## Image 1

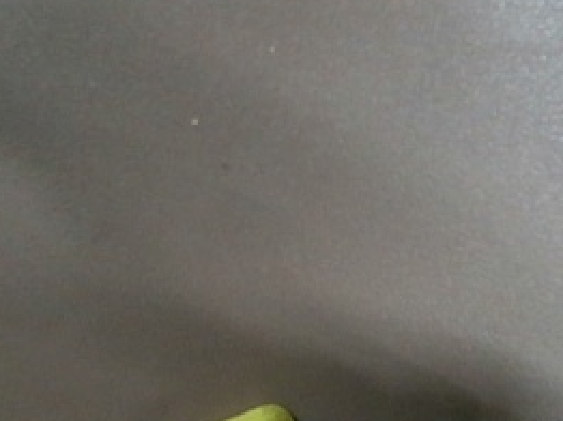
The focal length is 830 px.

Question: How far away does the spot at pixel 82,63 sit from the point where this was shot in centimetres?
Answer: about 14.3 cm

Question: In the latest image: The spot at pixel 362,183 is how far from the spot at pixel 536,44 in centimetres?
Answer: about 3.7 cm

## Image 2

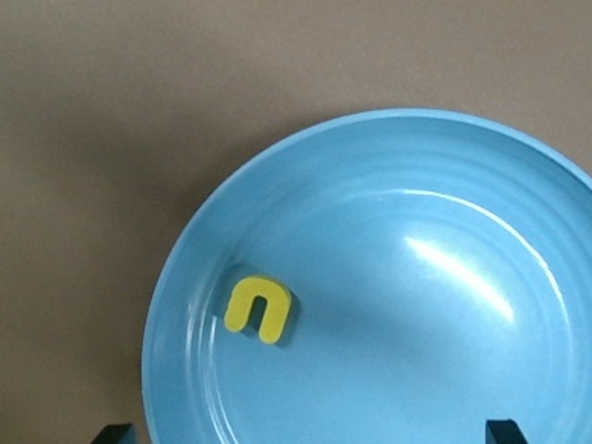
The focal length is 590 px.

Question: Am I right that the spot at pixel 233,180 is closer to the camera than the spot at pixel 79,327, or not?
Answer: yes

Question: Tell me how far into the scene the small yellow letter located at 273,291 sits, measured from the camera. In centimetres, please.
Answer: about 23.0 cm

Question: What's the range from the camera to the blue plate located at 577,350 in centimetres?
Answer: about 22.2 cm

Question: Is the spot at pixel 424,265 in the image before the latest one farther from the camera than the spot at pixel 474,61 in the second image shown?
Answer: no

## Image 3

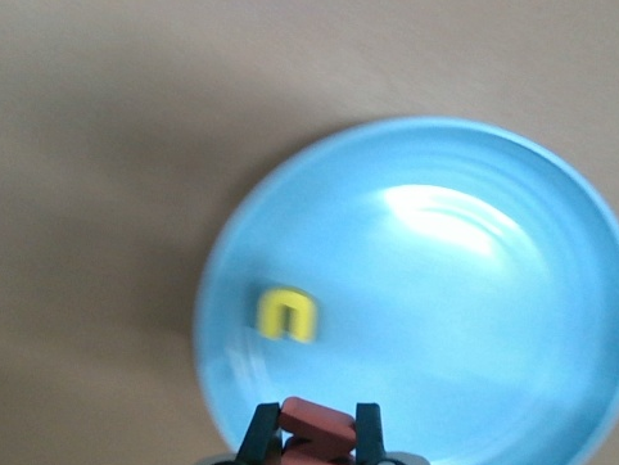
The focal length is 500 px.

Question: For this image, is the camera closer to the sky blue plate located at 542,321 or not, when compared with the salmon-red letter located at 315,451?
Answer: no

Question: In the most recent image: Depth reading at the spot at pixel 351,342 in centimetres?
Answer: about 23.4 cm

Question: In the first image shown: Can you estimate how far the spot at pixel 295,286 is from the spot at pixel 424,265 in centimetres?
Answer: about 2.3 cm

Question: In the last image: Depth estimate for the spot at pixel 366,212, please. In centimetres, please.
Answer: about 22.2 cm

